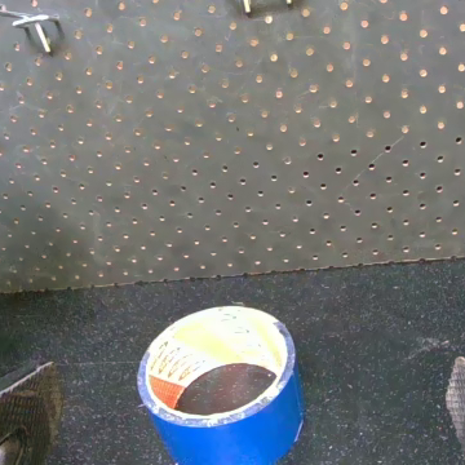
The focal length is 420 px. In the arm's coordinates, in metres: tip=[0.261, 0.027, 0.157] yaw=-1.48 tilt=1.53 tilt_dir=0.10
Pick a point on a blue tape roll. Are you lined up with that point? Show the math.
Blue tape roll: pixel (221, 380)
Where the gripper would land, going straight down: below the image
Offset right in the image ≈ -0.051 m
Offset up in the image ≈ 0.131 m
Image right, in the arm's axes = (cos(yaw), sin(yaw)) = (cos(-1.48), sin(-1.48)) = (0.091, -0.996)
Image up, in the arm's axes = (-sin(yaw), cos(yaw)) = (0.996, 0.091)
Move = offset right × image right + offset up × image up = -0.051 × (0.091, -0.996) + 0.131 × (0.996, 0.091) = (0.126, 0.063) m
New position = tip + move = (0.261, 0.027) + (0.126, 0.063) = (0.387, 0.090) m
Length of the move = √(0.126² + 0.063²) = 0.141 m
Lined up (within 0.02 m)? 0.141 ≥ 0.02, so no
